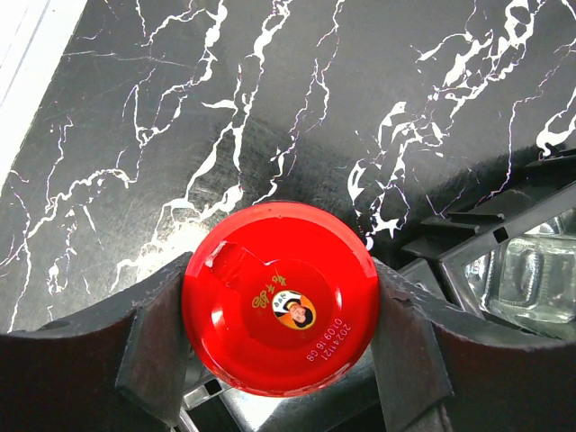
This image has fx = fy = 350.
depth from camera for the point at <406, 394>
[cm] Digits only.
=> 10.0
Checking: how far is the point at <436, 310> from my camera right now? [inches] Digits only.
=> 3.5
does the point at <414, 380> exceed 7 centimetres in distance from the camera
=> yes
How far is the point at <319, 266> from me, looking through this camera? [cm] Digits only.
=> 11.4
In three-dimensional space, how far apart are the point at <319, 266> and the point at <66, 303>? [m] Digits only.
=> 0.212
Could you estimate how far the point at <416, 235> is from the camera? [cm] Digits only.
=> 25.5
